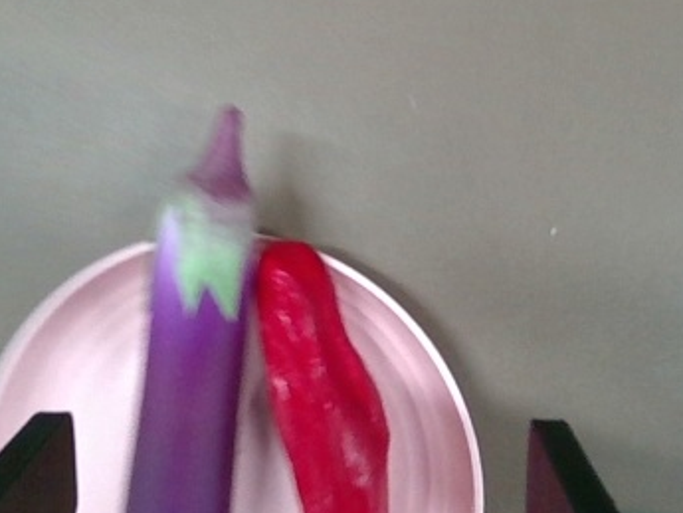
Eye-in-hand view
1. Is the gripper more to the left than the pink plate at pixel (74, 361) is? Return JSON.
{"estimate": false}
2. How much does the wrist need to advance for the fingertips to be even with the pink plate, in centimetres? Return JSON.
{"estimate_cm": 14.9}
